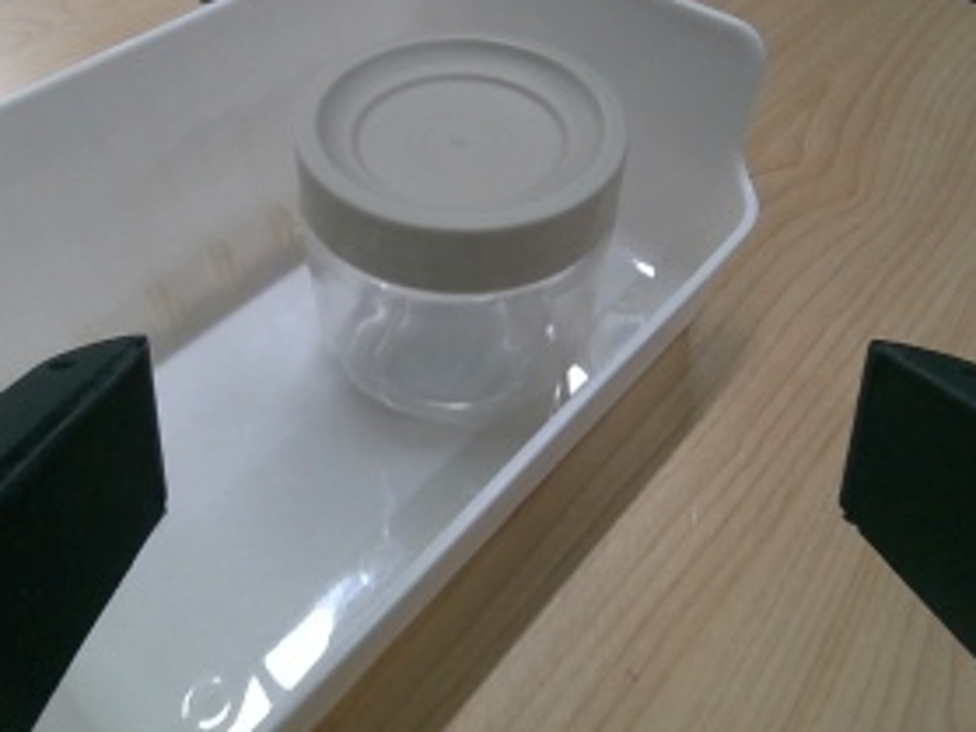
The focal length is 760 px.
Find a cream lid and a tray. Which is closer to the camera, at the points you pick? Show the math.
Cream lid: pixel (460, 134), depth ≈ 18.7 cm
Tray: pixel (75, 222), depth ≈ 21.1 cm
Depths: 18.7 < 21.1
Closer: cream lid
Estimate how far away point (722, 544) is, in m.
0.208
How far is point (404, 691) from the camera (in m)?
0.186
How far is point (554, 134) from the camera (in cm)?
18.5
